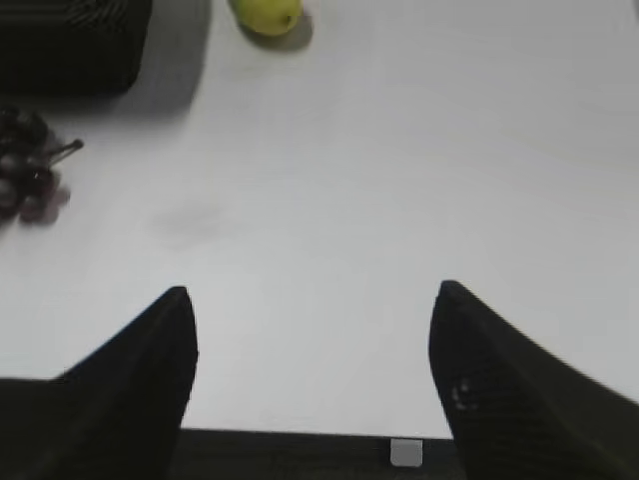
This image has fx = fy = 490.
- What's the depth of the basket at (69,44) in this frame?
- ~333 mm.
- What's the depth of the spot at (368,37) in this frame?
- ~435 mm.
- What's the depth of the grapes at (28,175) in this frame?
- ~338 mm.
